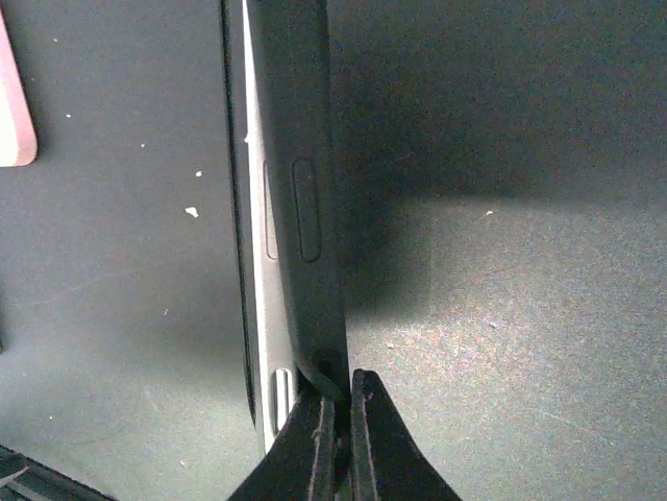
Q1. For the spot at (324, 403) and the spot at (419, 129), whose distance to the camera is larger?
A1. spot at (419, 129)

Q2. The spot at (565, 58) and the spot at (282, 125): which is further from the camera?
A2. spot at (565, 58)

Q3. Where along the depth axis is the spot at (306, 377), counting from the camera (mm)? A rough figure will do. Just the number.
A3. 80

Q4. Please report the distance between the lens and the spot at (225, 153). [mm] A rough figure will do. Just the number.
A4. 163

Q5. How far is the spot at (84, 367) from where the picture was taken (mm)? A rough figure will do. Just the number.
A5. 256

